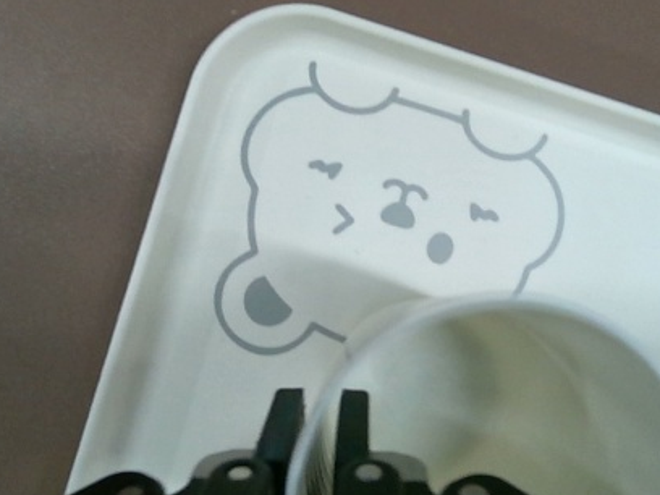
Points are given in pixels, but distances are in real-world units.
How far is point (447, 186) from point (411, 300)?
0.120 ft

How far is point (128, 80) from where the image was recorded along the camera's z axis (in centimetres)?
19.3

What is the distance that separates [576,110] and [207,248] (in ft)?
0.404

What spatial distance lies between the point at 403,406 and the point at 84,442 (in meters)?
0.093

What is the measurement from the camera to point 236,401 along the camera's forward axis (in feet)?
0.628

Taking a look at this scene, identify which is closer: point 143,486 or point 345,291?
point 143,486

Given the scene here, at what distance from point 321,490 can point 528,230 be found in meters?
0.102

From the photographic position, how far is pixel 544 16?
19.8 cm

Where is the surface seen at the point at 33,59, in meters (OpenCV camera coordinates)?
(-0.090, -0.058, 0.192)

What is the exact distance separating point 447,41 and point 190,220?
0.324 ft

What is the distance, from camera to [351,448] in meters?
0.135

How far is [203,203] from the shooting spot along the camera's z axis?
19.0cm

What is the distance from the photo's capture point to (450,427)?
0.623 ft

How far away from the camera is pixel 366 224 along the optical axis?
0.629ft

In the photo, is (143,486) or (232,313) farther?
(232,313)

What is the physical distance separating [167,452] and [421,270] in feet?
0.305

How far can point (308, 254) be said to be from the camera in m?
0.191

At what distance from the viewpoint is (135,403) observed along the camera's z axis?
190 mm

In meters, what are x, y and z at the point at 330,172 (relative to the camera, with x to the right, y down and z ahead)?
(0.000, -0.023, 0.191)

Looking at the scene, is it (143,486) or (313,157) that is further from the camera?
(313,157)

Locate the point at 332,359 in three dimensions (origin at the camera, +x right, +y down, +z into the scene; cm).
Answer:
(0.1, 3.4, 19.2)
